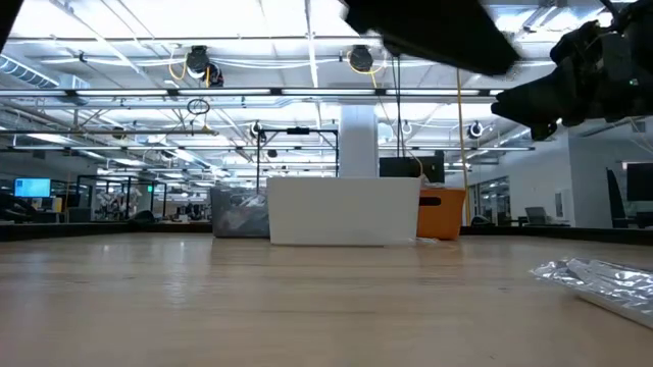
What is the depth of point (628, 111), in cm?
37.6
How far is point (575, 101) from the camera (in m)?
0.35
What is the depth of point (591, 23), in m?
0.38
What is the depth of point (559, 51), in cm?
42.6
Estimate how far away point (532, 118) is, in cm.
42.6
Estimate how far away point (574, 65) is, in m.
0.41
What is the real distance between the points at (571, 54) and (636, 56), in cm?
7.1
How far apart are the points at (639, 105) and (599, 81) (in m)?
0.06
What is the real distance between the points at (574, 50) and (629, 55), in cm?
9.7
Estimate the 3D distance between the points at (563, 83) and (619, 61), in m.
0.06
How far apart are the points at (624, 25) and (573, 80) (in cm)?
13.2
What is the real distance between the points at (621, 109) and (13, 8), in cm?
67.5
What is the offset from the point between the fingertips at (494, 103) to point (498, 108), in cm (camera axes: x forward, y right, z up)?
1.1, 1.1, -0.4
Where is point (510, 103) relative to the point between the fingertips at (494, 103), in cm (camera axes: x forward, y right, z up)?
-2.1, 0.9, -0.5
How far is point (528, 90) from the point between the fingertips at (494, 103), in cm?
4.0
